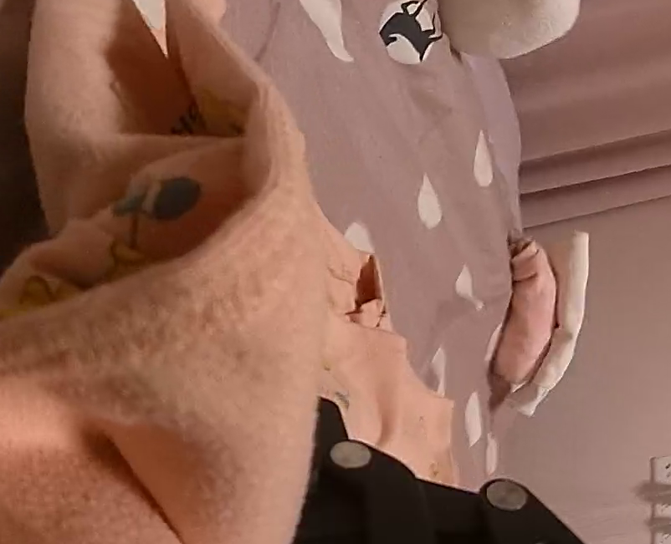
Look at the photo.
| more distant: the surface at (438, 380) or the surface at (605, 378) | The surface at (605, 378). |
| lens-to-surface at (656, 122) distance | 4 ft. |
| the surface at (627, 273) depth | 5 ft. |
